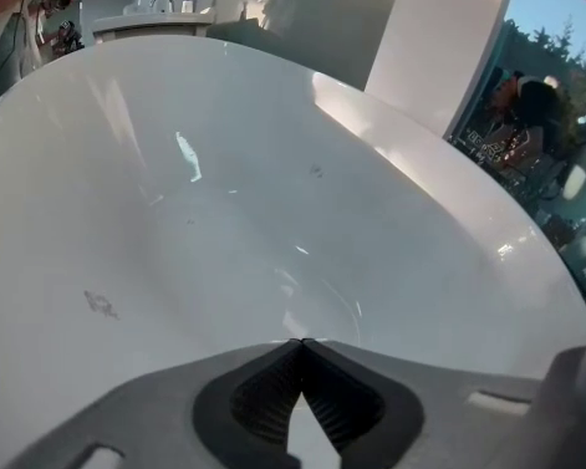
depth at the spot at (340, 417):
63mm
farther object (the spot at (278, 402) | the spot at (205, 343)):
The spot at (205, 343)
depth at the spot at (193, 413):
38mm
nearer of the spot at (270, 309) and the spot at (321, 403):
The spot at (321, 403)
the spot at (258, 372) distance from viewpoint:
65mm
